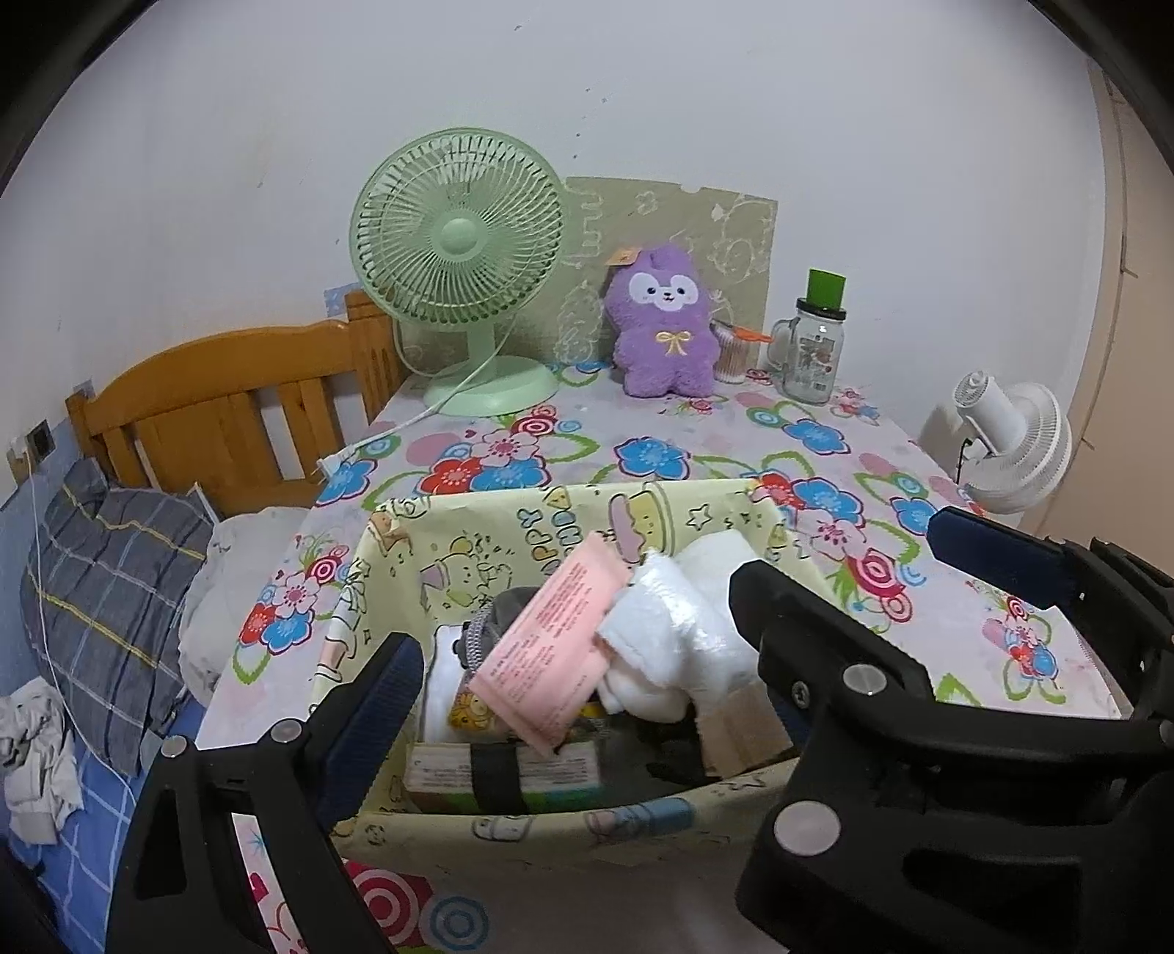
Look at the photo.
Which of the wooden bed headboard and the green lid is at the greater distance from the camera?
The wooden bed headboard.
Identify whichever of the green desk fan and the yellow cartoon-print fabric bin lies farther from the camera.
The green desk fan.
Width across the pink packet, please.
Around 1.6 inches.
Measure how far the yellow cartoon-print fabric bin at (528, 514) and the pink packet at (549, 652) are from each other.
Around 3.0 inches.
